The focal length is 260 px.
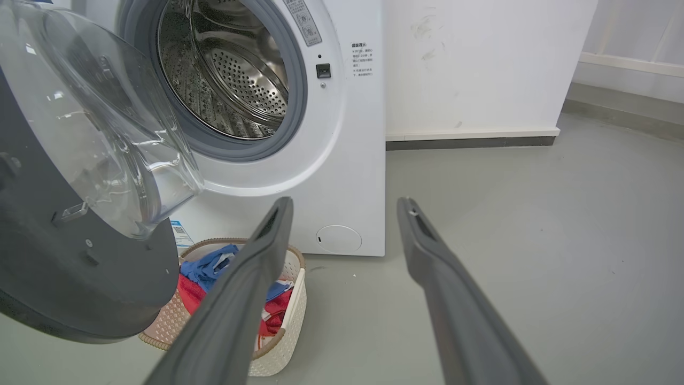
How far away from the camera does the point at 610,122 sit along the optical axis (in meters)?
1.124

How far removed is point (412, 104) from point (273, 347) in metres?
0.906

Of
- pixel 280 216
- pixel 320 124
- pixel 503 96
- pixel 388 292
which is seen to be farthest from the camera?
pixel 503 96

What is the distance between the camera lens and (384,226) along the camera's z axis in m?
0.608

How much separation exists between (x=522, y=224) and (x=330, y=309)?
58.9 cm

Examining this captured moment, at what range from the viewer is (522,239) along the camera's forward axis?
2.316 ft

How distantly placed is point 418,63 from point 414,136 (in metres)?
0.273

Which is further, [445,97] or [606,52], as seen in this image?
[606,52]

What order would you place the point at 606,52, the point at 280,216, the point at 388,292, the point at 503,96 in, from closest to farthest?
the point at 280,216
the point at 388,292
the point at 503,96
the point at 606,52

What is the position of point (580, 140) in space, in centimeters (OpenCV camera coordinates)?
(97.9, -20.3, 104.2)

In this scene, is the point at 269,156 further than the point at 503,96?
No

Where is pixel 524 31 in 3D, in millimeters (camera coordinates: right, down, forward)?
(593, -506, 821)

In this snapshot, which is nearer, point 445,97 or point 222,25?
point 222,25

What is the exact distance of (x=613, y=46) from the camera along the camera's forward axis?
112.3cm

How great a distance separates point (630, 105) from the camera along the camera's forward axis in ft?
3.666

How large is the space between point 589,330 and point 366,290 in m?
0.463

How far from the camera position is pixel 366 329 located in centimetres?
56.9

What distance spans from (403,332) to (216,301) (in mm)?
583

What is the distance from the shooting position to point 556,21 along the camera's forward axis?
79.1 centimetres

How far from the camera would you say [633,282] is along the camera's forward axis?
57.0 cm

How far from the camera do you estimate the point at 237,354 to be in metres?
0.062

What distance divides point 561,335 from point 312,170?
601 mm

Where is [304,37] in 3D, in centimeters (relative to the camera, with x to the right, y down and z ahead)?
(-5.2, -23.2, 40.1)
